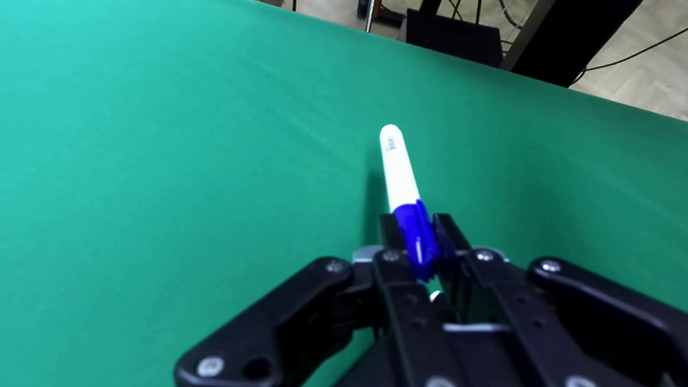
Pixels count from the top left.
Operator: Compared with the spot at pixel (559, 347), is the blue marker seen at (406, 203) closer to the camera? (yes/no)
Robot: no
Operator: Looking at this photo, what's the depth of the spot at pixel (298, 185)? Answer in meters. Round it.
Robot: 0.26
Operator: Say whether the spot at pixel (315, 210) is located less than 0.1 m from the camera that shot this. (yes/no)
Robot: no
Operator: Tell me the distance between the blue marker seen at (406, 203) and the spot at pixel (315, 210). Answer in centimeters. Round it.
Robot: 9
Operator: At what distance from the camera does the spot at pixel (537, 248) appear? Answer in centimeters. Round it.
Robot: 26
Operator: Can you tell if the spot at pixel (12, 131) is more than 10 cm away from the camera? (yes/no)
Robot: yes
